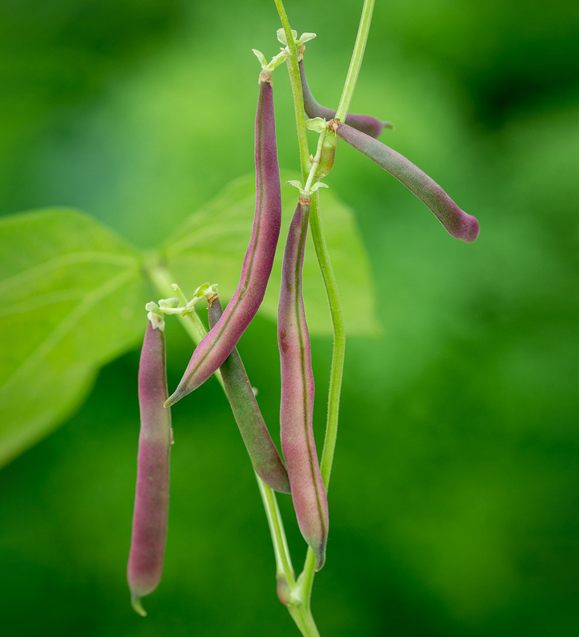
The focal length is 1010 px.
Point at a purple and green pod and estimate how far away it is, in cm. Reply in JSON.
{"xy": [301, 394], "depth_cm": 24.7}
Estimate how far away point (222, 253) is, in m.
0.35
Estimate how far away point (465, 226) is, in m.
0.24
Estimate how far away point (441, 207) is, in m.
0.23
